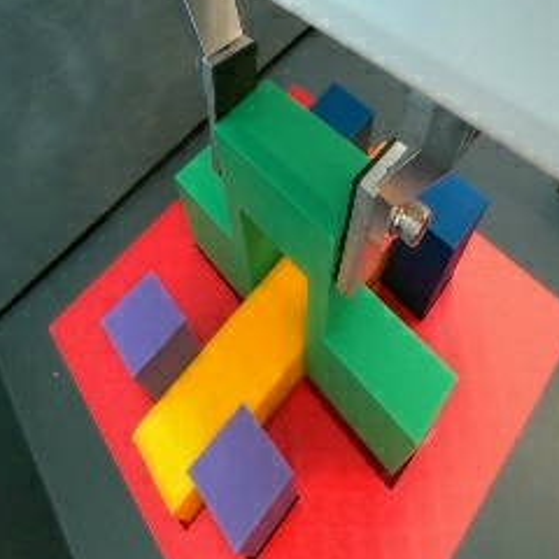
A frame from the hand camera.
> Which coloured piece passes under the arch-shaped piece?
The yellow bar passes under the green arch-shaped piece.
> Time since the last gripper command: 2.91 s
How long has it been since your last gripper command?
It has been 2.91 s since my last gripper command.
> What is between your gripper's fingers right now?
A green arch-shaped block is between my gripper's fingers.
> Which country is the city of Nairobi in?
Kenya
> How far from the camera would you say the yellow bar at <231, 378> is? Report lengths in inches. Leave out the unit.
7.1
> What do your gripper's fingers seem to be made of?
Mostly metal
